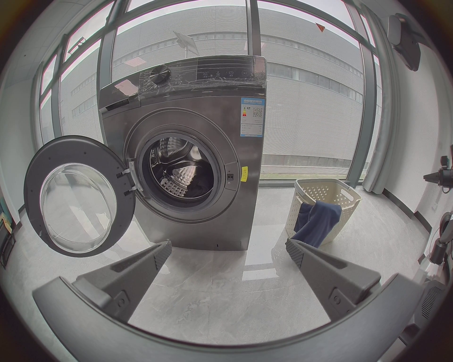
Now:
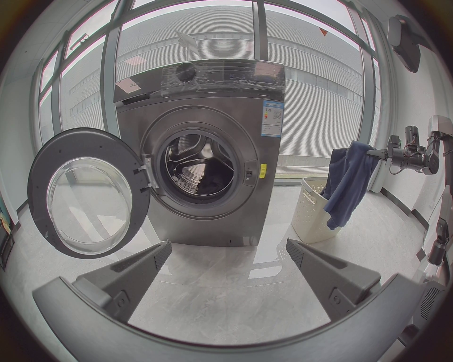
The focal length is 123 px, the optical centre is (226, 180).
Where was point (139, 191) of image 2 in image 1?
[123, 194]
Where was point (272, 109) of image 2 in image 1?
[251, 107]
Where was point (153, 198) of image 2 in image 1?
[139, 200]
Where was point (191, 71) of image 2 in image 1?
[165, 73]
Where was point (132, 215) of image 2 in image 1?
[116, 218]
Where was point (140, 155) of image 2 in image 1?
[124, 159]
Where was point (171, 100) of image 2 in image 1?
[148, 104]
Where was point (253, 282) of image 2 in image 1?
[240, 289]
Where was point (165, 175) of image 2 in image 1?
[149, 178]
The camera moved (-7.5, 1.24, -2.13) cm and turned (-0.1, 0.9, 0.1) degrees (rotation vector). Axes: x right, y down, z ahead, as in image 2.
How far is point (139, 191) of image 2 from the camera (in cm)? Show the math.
In image 1: (123, 194)
Lens distortion: too large to triangulate
Depth ≈ 39.7 cm
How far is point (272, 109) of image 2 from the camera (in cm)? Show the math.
In image 1: (251, 107)
Lens distortion: too large to triangulate
Depth ≈ 32.8 cm
